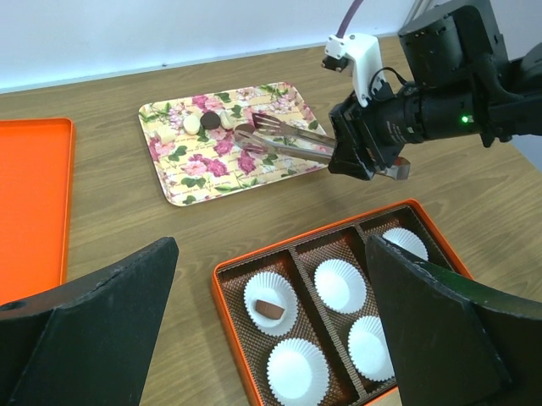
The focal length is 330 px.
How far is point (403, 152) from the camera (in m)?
0.62
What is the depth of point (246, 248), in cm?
46.2
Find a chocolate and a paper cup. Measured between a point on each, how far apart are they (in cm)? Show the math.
Chocolate: at (273, 312), depth ≈ 40.5 cm
Paper cup: at (298, 374), depth ≈ 37.0 cm
Offset in the image plane ≈ 6.5 cm
Depth offset = 40.5 - 37.0 = 3.5 cm
Distance = √(offset in the image plane² + depth offset²) = √(6.5² + 3.5²) = 7.4 cm
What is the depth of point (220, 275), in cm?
40.3
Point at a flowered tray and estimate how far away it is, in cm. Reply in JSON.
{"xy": [201, 167], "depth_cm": 51.8}
